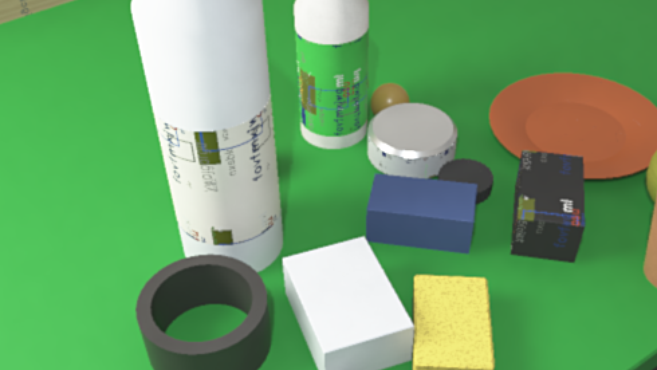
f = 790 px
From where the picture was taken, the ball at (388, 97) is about 79.4 centimeters away.
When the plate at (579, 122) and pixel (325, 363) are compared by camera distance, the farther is the plate at (579, 122).
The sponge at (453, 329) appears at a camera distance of 58.1 centimeters.
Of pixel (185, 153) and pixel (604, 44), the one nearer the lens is pixel (185, 153).
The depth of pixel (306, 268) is 61.0 centimeters.
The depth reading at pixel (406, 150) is 73.0 centimeters.
